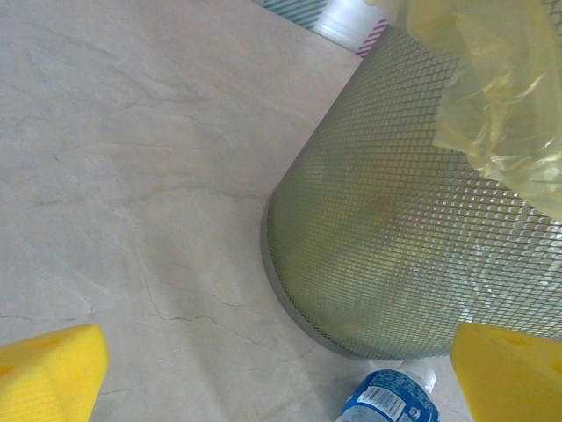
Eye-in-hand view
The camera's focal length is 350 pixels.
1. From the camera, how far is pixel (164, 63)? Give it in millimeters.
376 millimeters
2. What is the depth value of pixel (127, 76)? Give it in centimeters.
34.6 centimeters
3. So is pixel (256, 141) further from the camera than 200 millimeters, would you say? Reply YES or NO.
YES
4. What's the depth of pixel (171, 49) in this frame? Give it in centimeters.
39.2 centimeters
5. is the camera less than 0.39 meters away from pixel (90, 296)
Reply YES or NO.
YES
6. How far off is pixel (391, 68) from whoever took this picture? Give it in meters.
0.175 meters
